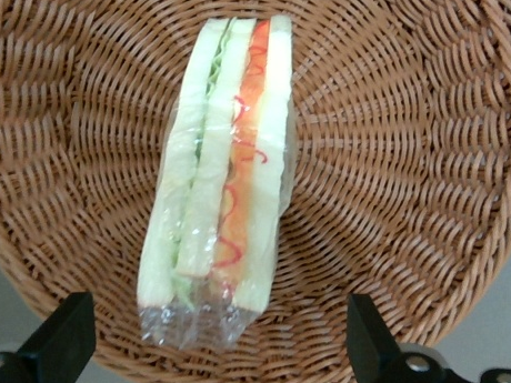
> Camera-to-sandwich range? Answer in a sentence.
Looking through the camera, the sandwich is about 17.0 cm away.
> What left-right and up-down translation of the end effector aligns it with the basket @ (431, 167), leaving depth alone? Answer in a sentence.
The planar move that aligns the end effector with the basket is 11.6 cm right and 3.4 cm up.
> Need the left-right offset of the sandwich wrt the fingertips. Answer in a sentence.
The lateral shift required before the jaws line up with the sandwich is 0.2 cm left.
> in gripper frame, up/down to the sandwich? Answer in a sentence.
On the wrist cam picture, the sandwich is away from where the fingers aim, vertically, by 4.6 cm up.
